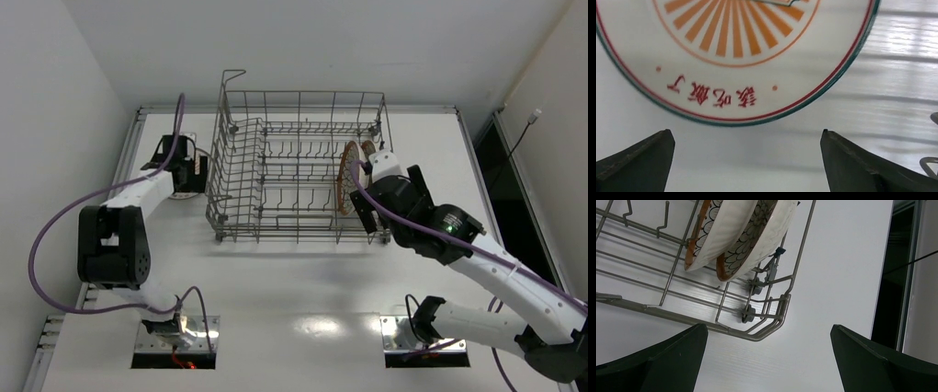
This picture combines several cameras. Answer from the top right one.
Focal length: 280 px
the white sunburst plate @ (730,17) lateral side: Left.
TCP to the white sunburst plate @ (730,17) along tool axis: 0.091 meters.
